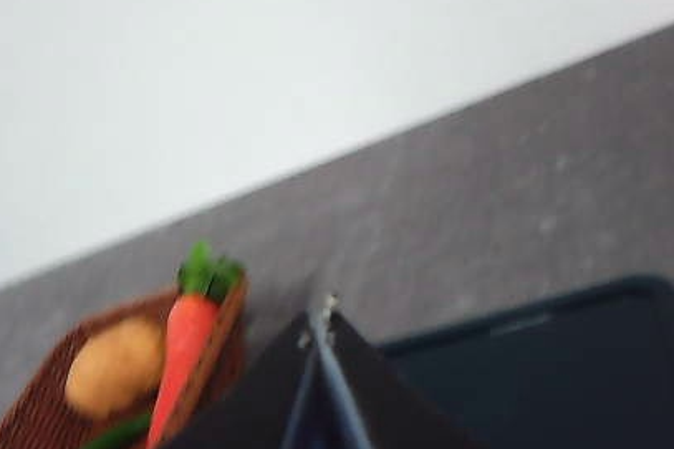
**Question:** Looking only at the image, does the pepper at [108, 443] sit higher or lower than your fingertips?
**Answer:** The pepper at [108, 443] is lower in the image.

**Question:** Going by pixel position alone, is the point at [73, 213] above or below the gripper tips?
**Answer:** In the image, the point at [73, 213] is above the gripper tips.

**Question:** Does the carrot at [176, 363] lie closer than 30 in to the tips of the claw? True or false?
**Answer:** true

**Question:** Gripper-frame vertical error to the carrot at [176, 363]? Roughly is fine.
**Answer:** You'd move 22 cm down.

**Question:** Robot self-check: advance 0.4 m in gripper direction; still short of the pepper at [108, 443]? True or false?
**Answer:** false

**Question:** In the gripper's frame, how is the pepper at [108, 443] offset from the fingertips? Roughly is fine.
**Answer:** It's 15 cm to the left, 28 cm down and 32 cm forward in the gripper's frame.

